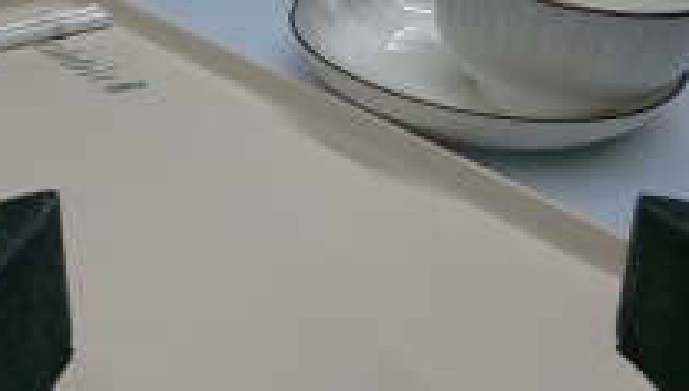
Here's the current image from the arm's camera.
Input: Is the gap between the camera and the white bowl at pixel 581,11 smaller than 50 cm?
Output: yes
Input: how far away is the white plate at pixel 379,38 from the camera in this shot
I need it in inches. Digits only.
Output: 15.4
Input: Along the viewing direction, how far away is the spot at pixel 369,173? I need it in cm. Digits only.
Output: 28.7
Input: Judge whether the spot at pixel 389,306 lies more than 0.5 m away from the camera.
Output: no
